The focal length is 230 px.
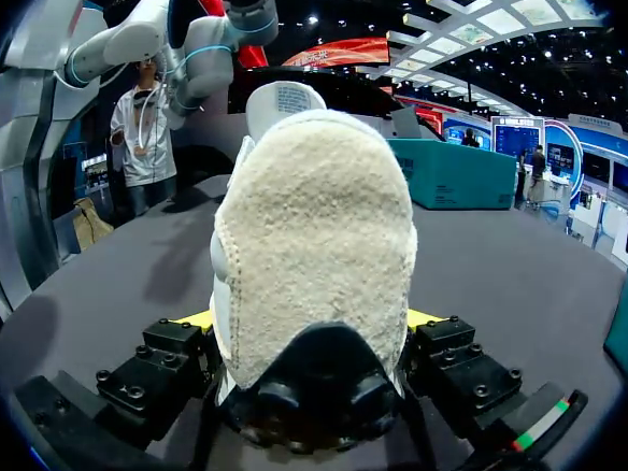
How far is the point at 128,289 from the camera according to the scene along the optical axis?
16.5 centimetres

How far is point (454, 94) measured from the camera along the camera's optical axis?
534.8 cm

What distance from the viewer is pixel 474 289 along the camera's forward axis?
17.2 centimetres

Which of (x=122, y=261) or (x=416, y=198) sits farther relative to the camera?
(x=416, y=198)

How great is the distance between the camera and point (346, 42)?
12.574ft

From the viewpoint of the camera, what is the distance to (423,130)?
2.503 m

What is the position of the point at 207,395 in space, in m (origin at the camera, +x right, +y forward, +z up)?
(-0.041, 0.065, -0.063)

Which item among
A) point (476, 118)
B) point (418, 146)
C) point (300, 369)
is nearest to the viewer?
point (300, 369)

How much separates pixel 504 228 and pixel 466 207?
11.7 centimetres

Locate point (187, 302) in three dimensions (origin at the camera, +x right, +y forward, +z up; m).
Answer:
(-0.104, 0.163, -0.057)

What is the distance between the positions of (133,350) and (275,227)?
148 mm

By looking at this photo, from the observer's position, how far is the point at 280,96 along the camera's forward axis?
5.91 inches

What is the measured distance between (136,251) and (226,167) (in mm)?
2363

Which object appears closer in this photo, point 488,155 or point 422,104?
point 488,155

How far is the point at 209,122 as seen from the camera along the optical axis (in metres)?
2.197

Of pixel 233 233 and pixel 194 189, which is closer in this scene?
pixel 233 233

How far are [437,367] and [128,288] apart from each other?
250mm

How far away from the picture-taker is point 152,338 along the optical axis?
0.062 m

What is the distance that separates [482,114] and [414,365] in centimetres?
868.7

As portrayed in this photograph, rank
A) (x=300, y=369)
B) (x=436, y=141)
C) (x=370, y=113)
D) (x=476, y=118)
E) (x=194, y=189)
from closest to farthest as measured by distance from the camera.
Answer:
(x=300, y=369), (x=436, y=141), (x=194, y=189), (x=370, y=113), (x=476, y=118)

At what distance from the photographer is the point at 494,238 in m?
0.280

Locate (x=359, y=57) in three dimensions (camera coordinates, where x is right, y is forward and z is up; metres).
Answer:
(1.068, 3.946, 4.024)

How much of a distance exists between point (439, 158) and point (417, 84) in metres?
7.207
